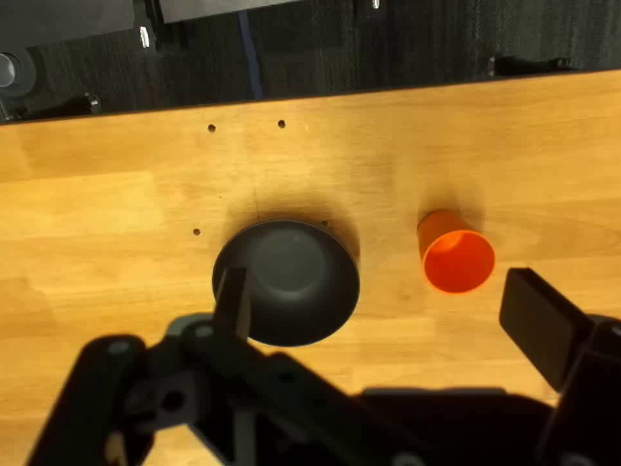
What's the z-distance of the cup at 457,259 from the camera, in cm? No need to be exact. Close to 58 centimeters.
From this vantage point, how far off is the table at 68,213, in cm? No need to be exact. Somewhere near 59 centimeters.
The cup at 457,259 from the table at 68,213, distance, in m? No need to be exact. I'd say 0.49 meters.
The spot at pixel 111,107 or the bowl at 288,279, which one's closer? The bowl at 288,279, by the look of it.
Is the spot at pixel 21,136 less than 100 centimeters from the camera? yes
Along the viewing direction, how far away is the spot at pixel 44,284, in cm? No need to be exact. Maybe 64 centimeters.
